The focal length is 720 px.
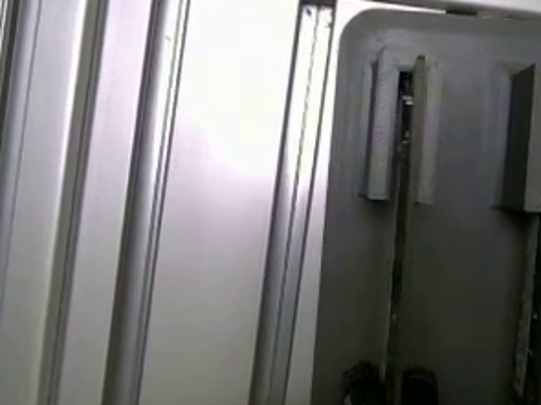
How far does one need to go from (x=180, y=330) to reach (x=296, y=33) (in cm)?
8.7

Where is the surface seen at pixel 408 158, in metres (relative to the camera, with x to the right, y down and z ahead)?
(0.032, -0.010, 0.164)

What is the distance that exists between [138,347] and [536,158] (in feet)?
0.381

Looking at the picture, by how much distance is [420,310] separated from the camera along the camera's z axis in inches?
7.23

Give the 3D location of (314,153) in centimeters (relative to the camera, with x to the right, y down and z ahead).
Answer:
(1.2, -1.4, 19.6)

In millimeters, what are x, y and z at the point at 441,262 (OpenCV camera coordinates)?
(44, 15, 183)

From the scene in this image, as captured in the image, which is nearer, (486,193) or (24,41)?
(486,193)

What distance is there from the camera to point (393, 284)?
0.179 metres

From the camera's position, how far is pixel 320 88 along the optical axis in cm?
19.7

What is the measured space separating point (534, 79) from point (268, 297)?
9.0 cm

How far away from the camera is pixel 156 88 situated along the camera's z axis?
0.200m

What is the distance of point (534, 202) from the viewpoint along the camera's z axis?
0.161m

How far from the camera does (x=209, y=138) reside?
198 mm

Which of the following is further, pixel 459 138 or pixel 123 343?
pixel 123 343

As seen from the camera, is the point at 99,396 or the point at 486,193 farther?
the point at 99,396

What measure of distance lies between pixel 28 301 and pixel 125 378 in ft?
0.110

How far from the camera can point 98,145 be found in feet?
0.655

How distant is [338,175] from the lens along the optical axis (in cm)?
18.5

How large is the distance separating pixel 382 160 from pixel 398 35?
0.117 feet

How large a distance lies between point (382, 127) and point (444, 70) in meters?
0.027

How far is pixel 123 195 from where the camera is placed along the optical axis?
0.199 meters
